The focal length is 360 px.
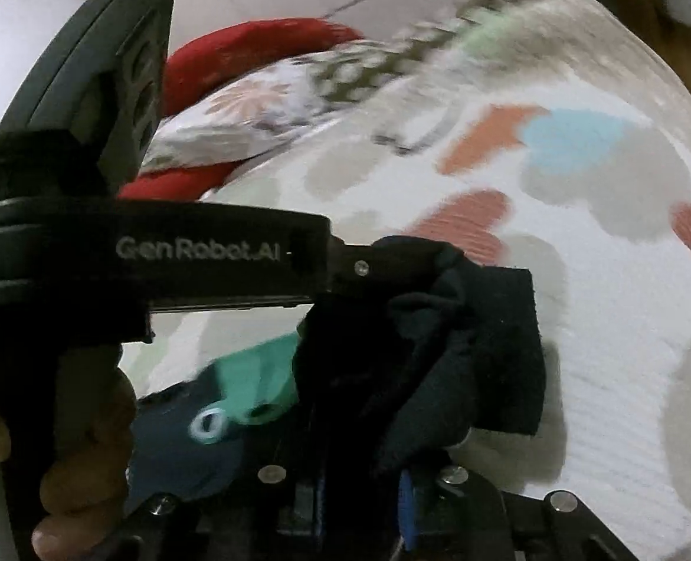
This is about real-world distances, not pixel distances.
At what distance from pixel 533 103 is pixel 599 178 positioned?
0.436 feet

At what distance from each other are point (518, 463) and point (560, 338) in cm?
6.2

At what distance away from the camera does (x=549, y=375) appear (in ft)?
0.459

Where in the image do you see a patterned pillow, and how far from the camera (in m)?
(257, 109), 0.666 m

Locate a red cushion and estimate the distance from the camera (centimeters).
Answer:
[257,44], 73.1 centimeters

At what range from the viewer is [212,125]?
0.658m

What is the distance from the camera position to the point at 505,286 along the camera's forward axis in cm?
13.0

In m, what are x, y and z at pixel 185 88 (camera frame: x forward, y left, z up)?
(0.695, 0.368, 0.450)

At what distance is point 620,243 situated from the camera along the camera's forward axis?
15.4 cm

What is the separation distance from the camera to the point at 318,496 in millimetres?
72

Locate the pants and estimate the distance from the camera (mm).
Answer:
(422, 363), 112 mm

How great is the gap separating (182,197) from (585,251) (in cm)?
76.7

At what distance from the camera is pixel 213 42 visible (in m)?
0.671

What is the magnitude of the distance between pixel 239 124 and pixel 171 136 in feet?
0.554

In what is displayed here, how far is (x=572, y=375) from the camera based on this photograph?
133 millimetres

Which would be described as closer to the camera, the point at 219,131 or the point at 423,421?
the point at 423,421

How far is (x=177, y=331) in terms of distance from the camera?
378mm

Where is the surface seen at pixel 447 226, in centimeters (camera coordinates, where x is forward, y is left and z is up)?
(24.3, -7.0, 3.8)

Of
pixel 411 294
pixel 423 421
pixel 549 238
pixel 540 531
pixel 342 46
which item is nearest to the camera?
pixel 540 531

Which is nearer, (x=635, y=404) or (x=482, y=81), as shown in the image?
(x=635, y=404)
